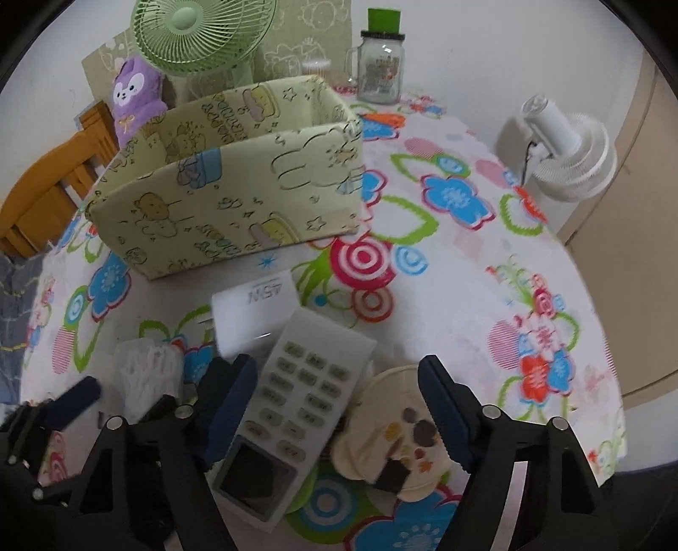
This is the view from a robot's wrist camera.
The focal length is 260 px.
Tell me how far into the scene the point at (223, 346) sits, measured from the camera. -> The depth is 13.9 centimetres.
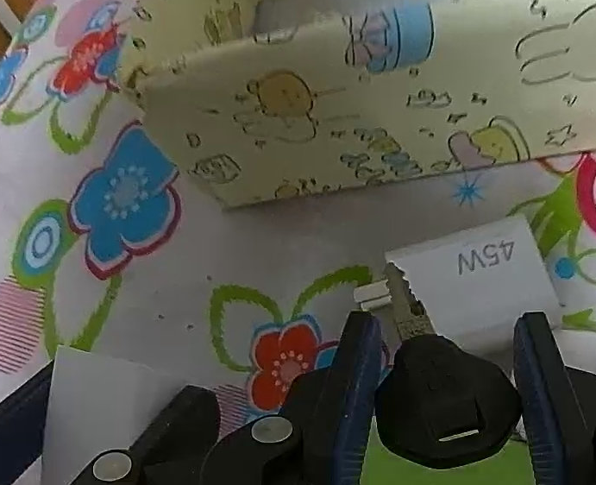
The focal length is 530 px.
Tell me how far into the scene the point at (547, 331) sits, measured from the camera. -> The depth is 10.1 centimetres.
